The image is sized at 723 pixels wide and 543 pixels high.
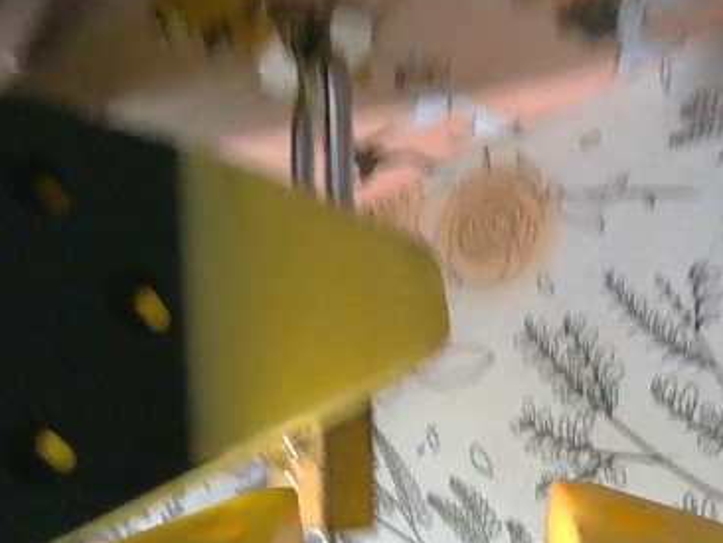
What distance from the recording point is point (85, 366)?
0.269 ft

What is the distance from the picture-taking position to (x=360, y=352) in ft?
0.309

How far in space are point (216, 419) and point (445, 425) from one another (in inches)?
3.42

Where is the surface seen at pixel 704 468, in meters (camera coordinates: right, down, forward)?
(0.055, 0.032, 0.122)

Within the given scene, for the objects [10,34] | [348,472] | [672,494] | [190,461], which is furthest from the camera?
[10,34]

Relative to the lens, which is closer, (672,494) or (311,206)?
(311,206)

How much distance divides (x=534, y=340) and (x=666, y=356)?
0.027m

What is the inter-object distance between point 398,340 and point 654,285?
0.195ft

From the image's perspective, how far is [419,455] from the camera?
164mm

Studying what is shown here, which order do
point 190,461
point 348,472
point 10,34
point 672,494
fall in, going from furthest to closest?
point 10,34 > point 672,494 > point 348,472 > point 190,461

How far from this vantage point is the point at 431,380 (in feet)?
0.546

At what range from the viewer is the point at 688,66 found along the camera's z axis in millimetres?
138

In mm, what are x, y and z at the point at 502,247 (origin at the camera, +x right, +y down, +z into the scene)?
(30, -5, 160)

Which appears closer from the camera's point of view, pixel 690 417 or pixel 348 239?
pixel 348 239

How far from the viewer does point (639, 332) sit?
0.135 m

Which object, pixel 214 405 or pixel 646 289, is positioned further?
pixel 646 289

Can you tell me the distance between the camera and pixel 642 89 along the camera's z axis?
0.144 meters

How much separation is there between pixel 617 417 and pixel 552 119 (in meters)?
0.063

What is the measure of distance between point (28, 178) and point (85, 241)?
10 mm

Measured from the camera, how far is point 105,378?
82 millimetres

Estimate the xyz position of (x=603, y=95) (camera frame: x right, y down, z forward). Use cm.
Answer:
(4.9, -3.5, 15.0)

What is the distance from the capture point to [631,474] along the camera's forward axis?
0.130 metres

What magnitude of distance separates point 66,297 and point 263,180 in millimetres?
24
